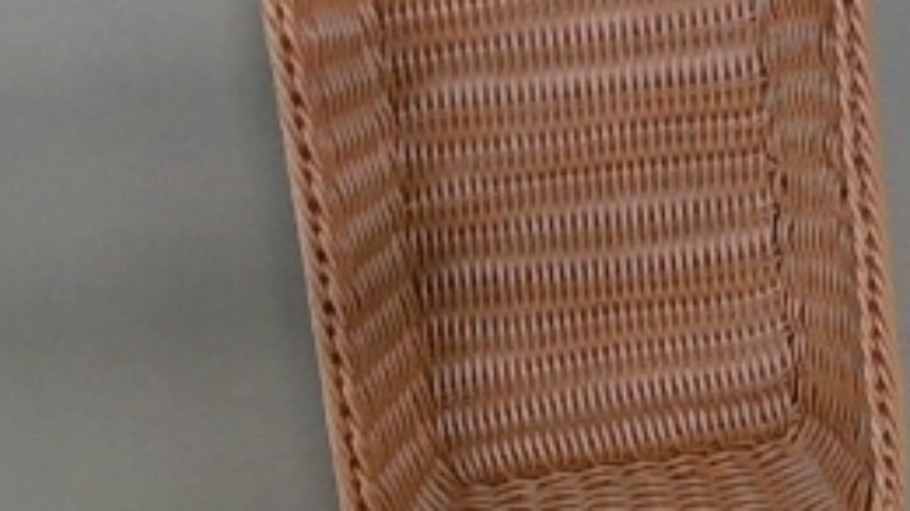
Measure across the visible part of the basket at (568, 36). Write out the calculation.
True size ≈ 24.2 cm
Edge pixels: (302, 242), (878, 164)
Size in the image = √((878 - 302)² + (242 - 164)²) = 581 px
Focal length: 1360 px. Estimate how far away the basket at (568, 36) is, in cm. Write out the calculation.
Depth = focal length × true size / size in the image = 1360 × 24.2 / 581 = 56.6 cm
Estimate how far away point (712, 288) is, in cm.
62.3
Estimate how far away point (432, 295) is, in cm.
62.8
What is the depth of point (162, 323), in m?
0.630
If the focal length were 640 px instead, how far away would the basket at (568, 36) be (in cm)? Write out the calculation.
Depth = focal length × true size / size in the image = 640 × 24.2 / 581 = 26.7 cm
